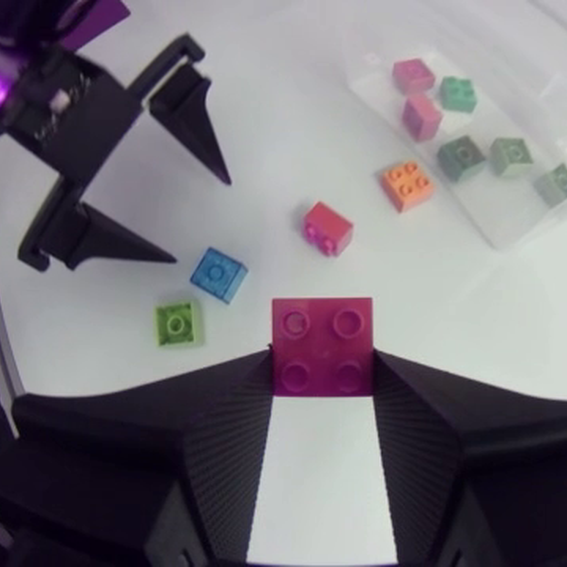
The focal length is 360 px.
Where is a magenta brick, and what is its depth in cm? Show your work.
Pixel: (322, 347)
Edges: (271, 347), (372, 347)
Apparent size = 372 − 271 = 101 px
True size ≈ 2.9 cm
Distance = focal length × true size ÷ apparent size = 360 × 2.9 ÷ 101 = 10.3 cm
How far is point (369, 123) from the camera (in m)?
0.320
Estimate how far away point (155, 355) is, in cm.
25.8
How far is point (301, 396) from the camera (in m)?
0.099
